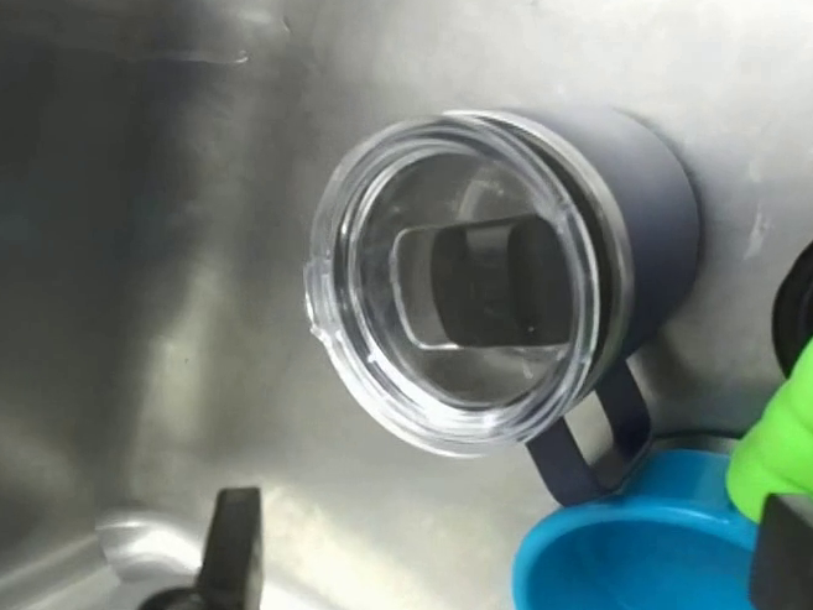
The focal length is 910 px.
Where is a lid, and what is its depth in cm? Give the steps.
Location: (452, 264)
Edges: (427, 118), (480, 453)
Size in pixels = √((480 − 427)² + (453 − 118)²) = 339 px
Physical size ≈ 9.1 cm
Distance = focal length × physical size ÷ size in pixels = 910 × 9.1 ÷ 339 = 24.4 cm
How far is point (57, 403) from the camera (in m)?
0.408
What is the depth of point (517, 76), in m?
0.328
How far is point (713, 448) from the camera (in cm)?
31.6
